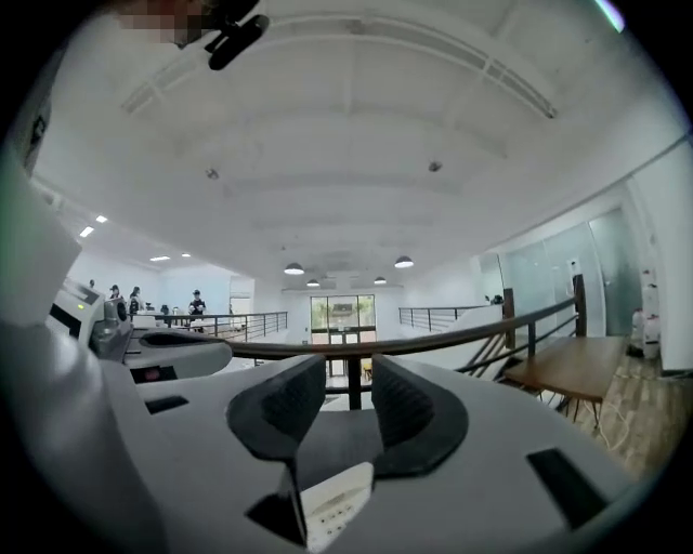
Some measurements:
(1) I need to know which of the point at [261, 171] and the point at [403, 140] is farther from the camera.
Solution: the point at [261, 171]
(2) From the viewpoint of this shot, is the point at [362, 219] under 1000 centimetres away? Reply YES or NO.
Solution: YES
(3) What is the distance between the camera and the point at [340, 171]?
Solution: ~292 centimetres
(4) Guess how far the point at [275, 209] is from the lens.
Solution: ~384 centimetres
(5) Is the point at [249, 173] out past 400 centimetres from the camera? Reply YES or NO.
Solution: NO
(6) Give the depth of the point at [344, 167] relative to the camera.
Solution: ~281 centimetres
